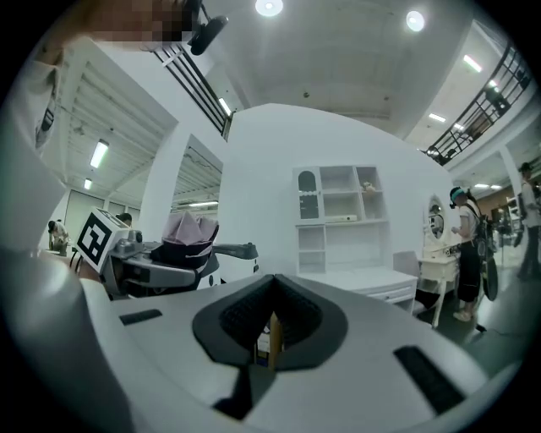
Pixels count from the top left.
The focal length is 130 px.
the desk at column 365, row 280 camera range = 2.7 ft
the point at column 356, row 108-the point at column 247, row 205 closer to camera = the point at column 247, row 205
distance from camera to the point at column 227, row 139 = 6.9 ft
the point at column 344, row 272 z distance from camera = 3.7 ft
